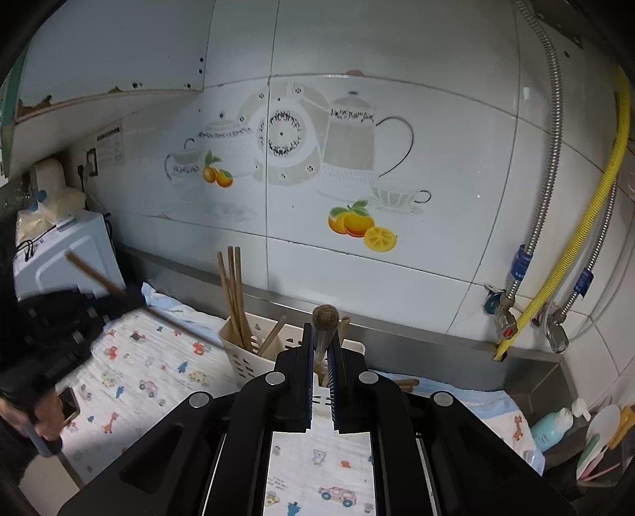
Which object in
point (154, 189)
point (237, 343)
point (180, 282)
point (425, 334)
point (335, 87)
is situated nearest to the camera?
point (335, 87)

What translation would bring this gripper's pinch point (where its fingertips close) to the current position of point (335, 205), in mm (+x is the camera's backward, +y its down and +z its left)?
(-198, -125, -25)

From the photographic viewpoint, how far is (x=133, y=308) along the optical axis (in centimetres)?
15.2

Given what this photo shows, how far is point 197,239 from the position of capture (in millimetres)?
444

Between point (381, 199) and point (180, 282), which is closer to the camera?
point (381, 199)

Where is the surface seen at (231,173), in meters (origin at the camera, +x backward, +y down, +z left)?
(-0.348, -0.152, 0.134)

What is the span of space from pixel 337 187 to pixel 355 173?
1.26 inches

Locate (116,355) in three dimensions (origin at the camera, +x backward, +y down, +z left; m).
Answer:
(-0.377, 0.188, 0.443)

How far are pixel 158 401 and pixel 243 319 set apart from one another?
24.1 centimetres

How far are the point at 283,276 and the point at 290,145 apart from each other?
21.8 centimetres

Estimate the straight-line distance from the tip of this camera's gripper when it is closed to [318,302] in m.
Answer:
0.297

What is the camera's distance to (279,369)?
0.087 m

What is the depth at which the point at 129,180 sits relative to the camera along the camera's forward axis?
16.84 inches

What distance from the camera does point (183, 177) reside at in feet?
1.242

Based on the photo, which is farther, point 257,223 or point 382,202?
point 257,223

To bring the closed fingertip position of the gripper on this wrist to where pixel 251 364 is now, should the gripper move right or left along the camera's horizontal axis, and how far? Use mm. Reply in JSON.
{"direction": "left", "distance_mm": 91}

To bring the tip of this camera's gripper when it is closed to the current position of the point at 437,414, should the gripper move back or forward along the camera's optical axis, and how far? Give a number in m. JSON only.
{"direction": "back", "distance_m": 0.074}

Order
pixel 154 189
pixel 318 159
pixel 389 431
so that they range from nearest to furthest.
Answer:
pixel 389 431, pixel 318 159, pixel 154 189

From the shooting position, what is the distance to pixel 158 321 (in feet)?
1.589

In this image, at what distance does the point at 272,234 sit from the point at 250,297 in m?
0.127

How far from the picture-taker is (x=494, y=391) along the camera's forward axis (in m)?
0.367

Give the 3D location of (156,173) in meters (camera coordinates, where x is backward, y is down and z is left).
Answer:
(-0.393, -0.197, 0.327)

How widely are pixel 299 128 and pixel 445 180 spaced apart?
200 mm

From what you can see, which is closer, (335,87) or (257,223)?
(335,87)

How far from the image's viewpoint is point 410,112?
23.3 cm

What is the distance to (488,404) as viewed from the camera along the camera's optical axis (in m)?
0.341

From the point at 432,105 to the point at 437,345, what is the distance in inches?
14.16
